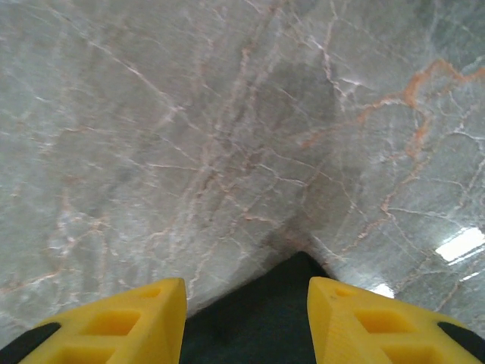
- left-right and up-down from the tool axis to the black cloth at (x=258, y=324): right 0.5 centimetres, then down 3.2 centimetres
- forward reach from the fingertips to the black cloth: 1.3 centimetres
